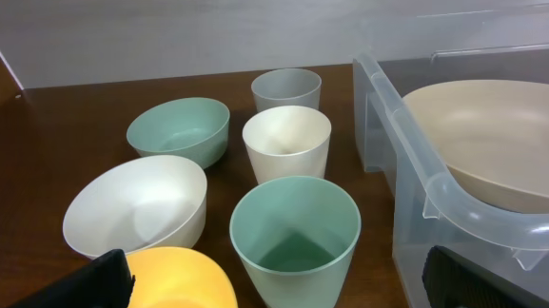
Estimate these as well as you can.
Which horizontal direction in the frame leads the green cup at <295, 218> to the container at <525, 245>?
right
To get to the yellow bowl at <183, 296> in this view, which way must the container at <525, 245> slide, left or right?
left
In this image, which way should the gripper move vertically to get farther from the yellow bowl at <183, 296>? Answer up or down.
up
